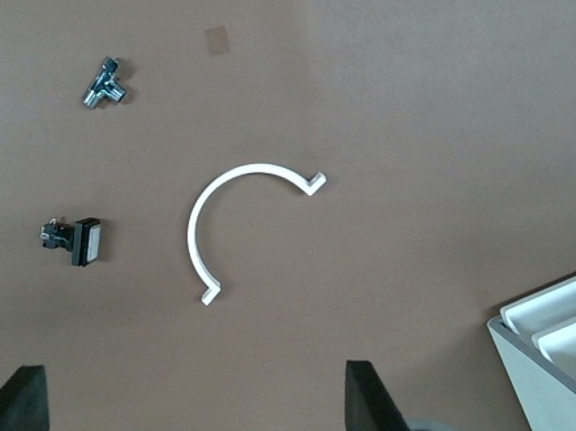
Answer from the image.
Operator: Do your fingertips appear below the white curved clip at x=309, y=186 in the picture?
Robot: yes
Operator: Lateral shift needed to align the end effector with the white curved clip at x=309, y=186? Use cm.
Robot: 9.7 cm to the right
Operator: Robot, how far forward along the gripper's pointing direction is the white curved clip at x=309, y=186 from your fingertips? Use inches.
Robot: 15.9 in
